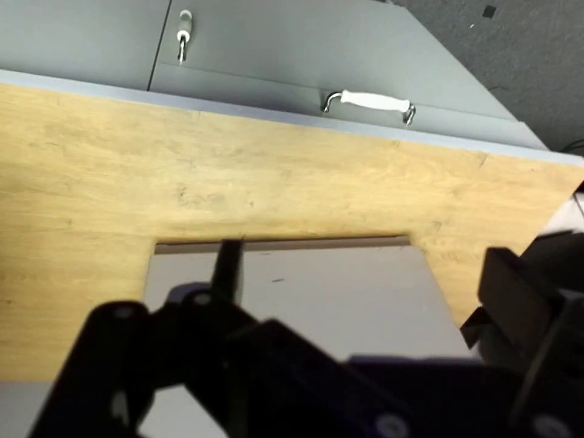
Is the gap between the camera and the spot at pixel x=107, y=295 smaller than 50 centimeters? no
Along the viewing direction, how far away is the spot at pixel x=207, y=142? Answer in a sentence. It's roughly 59.3 centimeters from the lens.
I need to know: is the spot at pixel x=309, y=193 nearer the camera than the spot at pixel x=2, y=136 is? no
depth from camera for the spot at pixel x=565, y=406
Answer in a sentence. The spot at pixel x=565, y=406 sits about 7.5 centimeters away.
is the spot at pixel x=82, y=273 further away than 40 centimeters from cam yes
So how far away from us is the spot at pixel x=458, y=252 in this picture? Answer in a sentence. The spot at pixel x=458, y=252 sits about 80.0 centimeters away.
